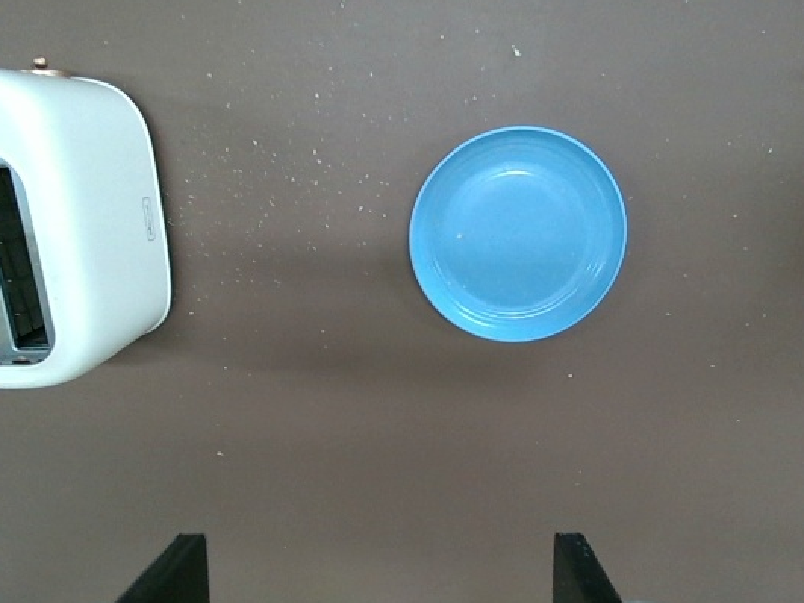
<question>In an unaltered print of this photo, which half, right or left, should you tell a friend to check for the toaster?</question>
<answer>left</answer>
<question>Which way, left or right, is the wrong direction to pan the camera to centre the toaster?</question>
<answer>right</answer>
